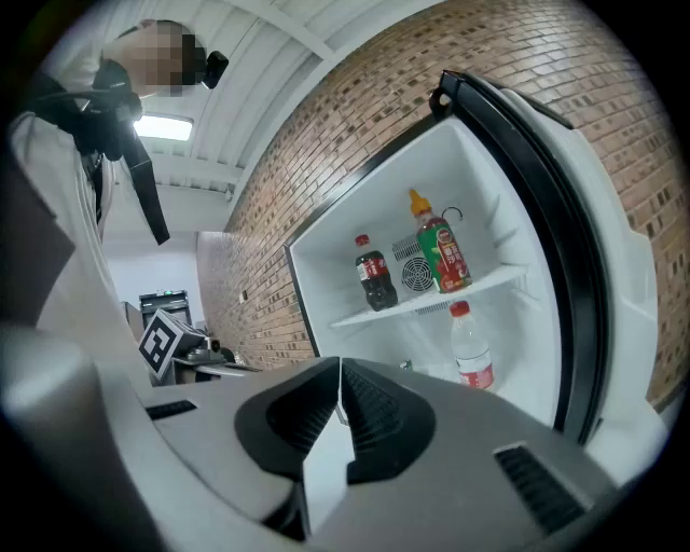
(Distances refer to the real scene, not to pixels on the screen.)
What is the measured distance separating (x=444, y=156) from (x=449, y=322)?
29.1cm

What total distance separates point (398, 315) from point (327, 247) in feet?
0.754

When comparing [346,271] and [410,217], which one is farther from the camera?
[346,271]

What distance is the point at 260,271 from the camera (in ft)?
3.960

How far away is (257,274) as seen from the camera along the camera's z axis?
124.7cm

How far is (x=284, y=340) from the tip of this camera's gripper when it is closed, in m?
1.088

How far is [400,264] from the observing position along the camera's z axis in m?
0.347

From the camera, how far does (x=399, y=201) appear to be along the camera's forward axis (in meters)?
0.273

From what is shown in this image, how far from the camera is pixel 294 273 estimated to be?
342mm

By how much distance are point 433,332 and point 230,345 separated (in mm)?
2804

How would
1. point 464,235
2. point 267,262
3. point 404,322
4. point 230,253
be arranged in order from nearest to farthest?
point 464,235, point 404,322, point 267,262, point 230,253

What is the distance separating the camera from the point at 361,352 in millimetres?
352

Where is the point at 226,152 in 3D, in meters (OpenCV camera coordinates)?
(-1.259, -1.388, 1.342)

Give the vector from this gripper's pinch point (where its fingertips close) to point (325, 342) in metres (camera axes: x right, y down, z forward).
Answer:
(-0.021, 0.081, 0.205)

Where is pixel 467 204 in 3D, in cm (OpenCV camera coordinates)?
(24.0, -13.4, 24.2)

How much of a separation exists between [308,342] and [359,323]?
1.975 ft

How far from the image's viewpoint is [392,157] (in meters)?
0.183

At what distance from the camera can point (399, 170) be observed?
0.205 meters

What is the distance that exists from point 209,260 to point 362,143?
3052 mm

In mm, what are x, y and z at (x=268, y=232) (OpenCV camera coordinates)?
(-500, -310, 1083)

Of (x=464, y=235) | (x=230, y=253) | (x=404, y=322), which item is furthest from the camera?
(x=230, y=253)

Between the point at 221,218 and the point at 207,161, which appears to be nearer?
the point at 207,161

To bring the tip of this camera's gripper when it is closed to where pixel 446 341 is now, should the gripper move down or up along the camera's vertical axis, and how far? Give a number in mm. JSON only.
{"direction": "down", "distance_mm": 80}

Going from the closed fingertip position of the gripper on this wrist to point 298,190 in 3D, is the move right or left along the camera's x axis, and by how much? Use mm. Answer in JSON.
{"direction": "left", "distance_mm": 226}

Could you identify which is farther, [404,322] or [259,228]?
[259,228]

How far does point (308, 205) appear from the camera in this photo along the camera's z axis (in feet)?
2.608

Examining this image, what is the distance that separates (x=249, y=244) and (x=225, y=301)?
47.33 inches
